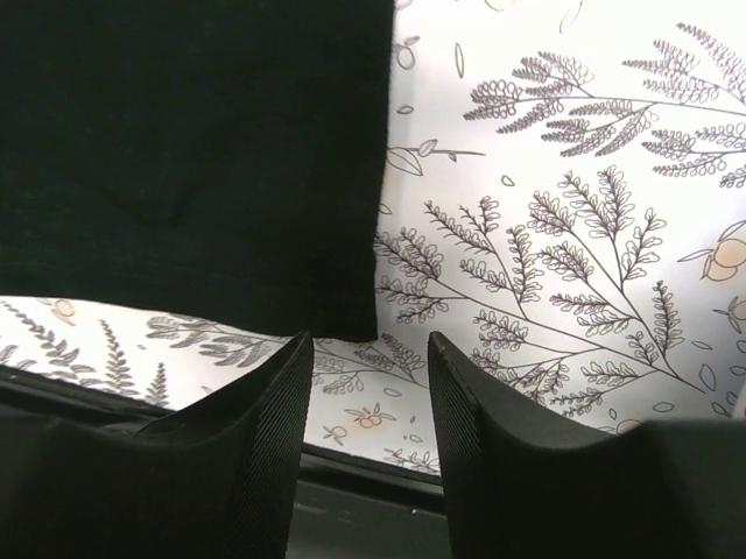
1. teleop check: sideways distance from claw to the black t-shirt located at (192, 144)?
1. 0.054m left
2. 0.054m right
1
2. Along the gripper's axis, how far is the black t-shirt ahead of the jaws?
1. 0.021m
2. 0.041m
2
